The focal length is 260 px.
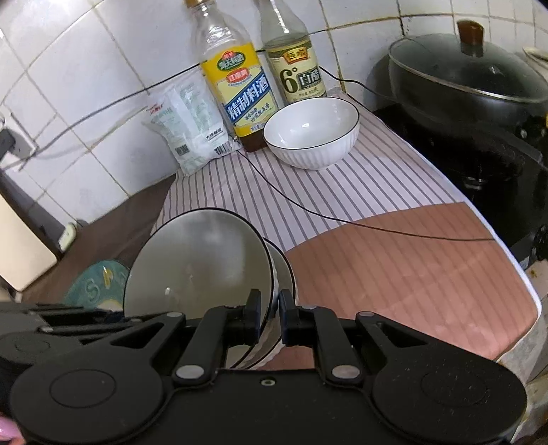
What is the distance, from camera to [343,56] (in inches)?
15.11

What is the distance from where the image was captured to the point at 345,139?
10.99 inches

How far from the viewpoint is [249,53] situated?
11.71 inches

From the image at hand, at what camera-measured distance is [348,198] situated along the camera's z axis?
30.0cm

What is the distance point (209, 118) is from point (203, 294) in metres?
0.299

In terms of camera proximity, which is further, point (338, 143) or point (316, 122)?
point (316, 122)

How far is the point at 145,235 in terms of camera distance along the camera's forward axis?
14.93 inches

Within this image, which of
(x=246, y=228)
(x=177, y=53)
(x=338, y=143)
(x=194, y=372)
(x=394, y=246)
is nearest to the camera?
(x=194, y=372)

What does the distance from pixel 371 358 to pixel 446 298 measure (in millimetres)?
187

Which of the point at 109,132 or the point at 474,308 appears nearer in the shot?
the point at 474,308

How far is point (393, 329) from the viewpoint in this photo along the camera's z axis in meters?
0.075

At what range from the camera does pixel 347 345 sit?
0.220ft

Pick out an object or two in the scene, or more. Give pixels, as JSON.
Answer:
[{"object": "thin black cable", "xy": [305, 209]}]

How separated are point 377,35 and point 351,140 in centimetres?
27.6

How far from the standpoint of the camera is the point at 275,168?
0.370 m

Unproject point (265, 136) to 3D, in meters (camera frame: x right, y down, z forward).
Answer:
(-0.011, -0.111, 0.323)

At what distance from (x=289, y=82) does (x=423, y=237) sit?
0.280 metres

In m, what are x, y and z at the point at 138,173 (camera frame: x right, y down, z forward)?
(-0.261, -0.099, 0.449)
